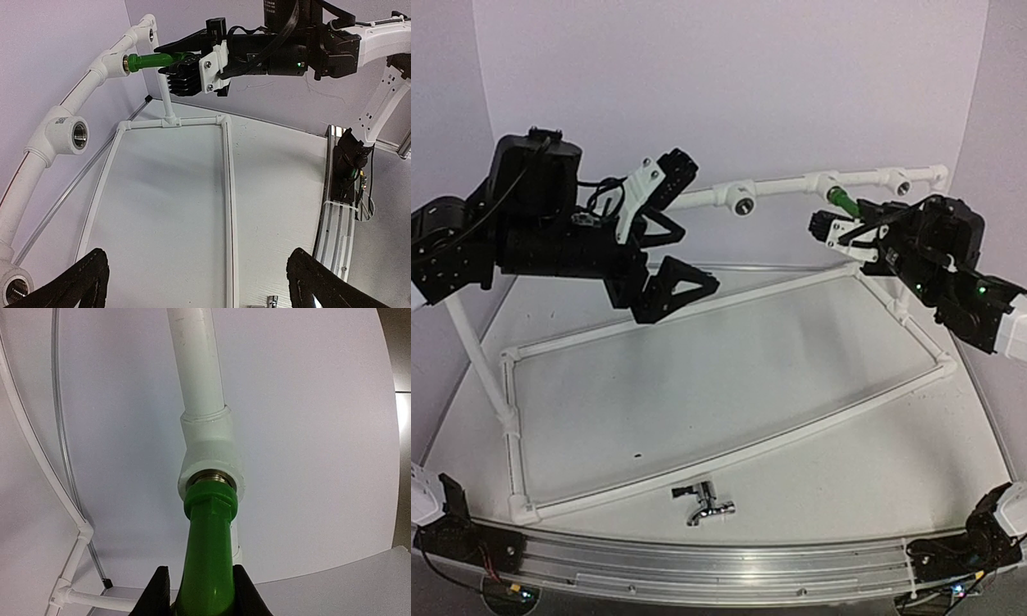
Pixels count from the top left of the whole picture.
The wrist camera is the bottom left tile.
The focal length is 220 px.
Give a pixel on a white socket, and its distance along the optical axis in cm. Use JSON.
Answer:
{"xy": [211, 452], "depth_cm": 11.2}

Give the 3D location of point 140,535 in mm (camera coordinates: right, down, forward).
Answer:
(-158, 193, 549)

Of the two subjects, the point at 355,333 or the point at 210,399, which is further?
the point at 355,333

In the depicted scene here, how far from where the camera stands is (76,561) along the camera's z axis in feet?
1.422

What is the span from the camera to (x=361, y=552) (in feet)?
1.662

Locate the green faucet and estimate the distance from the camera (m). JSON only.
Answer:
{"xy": [209, 558], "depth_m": 0.074}

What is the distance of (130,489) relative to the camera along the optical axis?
1.730ft

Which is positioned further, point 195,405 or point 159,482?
point 159,482

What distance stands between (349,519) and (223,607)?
1.947 ft

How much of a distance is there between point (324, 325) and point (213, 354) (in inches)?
20.10

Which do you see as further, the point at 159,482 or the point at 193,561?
the point at 159,482

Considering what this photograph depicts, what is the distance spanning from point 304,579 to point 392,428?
0.485 m

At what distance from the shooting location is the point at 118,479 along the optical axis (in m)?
0.525

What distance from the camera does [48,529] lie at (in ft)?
1.279

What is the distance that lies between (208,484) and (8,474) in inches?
16.29

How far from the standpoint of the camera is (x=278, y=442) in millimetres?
478

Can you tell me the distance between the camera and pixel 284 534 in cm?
51.4

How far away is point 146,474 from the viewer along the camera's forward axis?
0.517 m

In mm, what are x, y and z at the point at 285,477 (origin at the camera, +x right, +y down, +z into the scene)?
(197, 34, 490)
